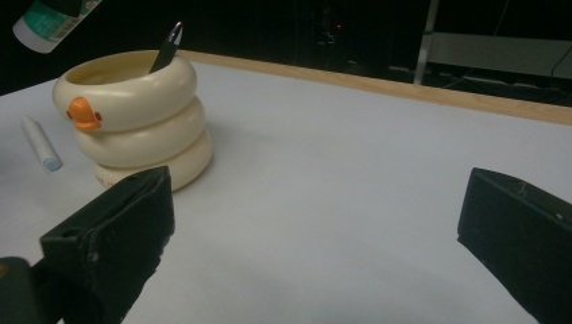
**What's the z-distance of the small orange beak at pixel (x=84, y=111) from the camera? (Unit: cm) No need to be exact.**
19 centimetres

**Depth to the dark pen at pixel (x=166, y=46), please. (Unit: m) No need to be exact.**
0.21 metres

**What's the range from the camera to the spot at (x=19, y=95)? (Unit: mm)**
461 millimetres

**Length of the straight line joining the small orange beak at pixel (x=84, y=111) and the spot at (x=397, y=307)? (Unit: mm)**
223 millimetres

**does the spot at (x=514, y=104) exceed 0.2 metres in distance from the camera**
yes

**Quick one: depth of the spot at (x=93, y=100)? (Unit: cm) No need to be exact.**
19 centimetres

